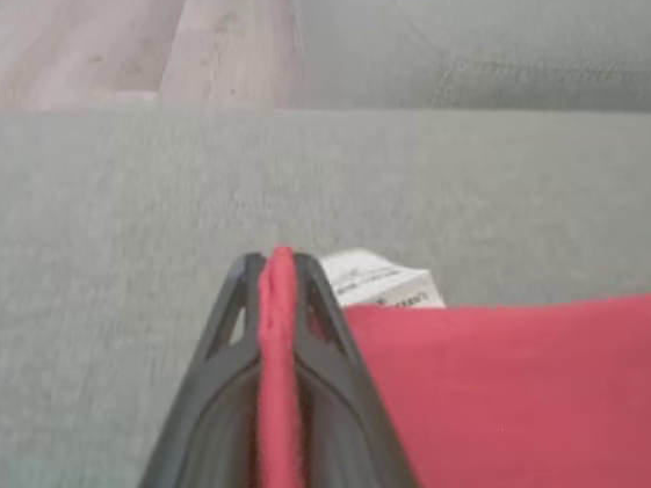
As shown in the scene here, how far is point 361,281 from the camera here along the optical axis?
15.4 cm

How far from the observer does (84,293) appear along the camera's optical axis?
5.81 inches

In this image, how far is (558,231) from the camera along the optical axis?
183mm

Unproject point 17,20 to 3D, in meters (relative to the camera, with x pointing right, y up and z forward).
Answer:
(-0.701, 0.513, 1.221)

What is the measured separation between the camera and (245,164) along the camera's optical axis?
0.678 feet

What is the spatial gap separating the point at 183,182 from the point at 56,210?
4.3 centimetres

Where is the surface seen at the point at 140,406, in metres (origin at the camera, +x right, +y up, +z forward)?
(-0.041, -0.036, 0.123)

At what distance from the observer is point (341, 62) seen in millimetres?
607

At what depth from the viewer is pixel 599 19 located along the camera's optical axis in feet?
1.436

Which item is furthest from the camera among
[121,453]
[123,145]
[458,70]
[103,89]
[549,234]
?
[103,89]

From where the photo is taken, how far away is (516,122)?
0.250 metres

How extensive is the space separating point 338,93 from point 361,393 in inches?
21.94

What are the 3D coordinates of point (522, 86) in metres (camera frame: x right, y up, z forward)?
(0.141, 0.114, 0.419)

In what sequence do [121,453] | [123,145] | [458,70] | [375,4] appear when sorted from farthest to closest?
[375,4] > [458,70] > [123,145] > [121,453]

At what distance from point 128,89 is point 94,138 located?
0.877 metres

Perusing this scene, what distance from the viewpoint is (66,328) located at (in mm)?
138

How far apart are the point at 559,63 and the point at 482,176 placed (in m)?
0.260

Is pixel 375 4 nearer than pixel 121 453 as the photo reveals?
No

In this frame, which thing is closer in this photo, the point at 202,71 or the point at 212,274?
the point at 212,274

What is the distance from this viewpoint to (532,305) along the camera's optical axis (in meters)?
0.155

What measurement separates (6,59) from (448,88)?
1.002 metres

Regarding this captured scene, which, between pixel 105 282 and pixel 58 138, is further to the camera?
pixel 58 138

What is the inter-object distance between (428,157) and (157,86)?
36.36 inches
